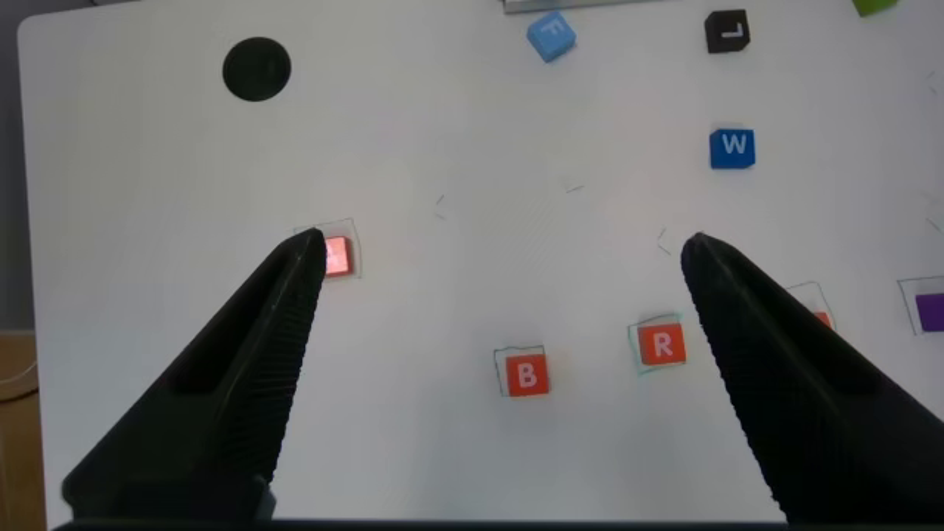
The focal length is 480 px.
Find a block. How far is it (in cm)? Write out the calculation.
Pixel: (552, 37)
Edge pixels: (534, 48), (567, 24)
Size in pixels = sqrt((567 - 534)**2 + (48 - 24)**2) = 41 px
Real size ~ 3.2 cm
Distance = focal length * real size / size in pixels = 480 * 3.2 / 41 = 37.5 cm
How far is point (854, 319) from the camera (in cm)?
38.5
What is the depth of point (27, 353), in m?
1.085
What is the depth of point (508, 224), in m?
0.392
